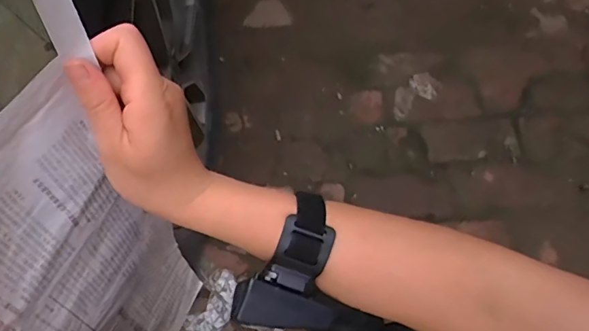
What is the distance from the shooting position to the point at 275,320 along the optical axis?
0.338m

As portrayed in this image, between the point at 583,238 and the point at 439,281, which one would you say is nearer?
the point at 439,281

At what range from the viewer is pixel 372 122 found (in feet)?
4.002

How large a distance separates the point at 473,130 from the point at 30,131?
110.7cm

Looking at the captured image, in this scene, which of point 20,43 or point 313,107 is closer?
point 20,43

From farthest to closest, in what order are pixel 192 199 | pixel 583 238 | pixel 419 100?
pixel 419 100 → pixel 583 238 → pixel 192 199

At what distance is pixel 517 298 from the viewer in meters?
0.308

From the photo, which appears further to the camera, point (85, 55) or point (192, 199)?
point (192, 199)

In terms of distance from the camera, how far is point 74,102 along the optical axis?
0.289 meters

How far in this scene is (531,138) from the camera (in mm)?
1219

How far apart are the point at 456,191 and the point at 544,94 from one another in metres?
0.375

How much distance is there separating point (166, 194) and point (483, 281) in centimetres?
21.4

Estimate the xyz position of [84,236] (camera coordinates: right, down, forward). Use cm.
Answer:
(-14.7, 4.9, 32.9)

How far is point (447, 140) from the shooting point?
3.964 ft

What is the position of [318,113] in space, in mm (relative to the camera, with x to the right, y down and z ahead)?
(61, -131, 1225)

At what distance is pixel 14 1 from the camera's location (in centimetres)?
22.9

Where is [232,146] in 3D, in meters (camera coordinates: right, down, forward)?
(-0.152, -0.047, 1.176)

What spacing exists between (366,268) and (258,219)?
8.0cm

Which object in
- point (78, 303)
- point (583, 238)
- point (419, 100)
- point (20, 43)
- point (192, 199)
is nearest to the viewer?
point (20, 43)

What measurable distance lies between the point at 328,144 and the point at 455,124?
31.8 centimetres

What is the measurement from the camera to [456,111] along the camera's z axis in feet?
4.239

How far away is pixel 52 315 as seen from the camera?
0.325 m

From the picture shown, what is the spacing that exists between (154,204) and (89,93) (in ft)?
0.266
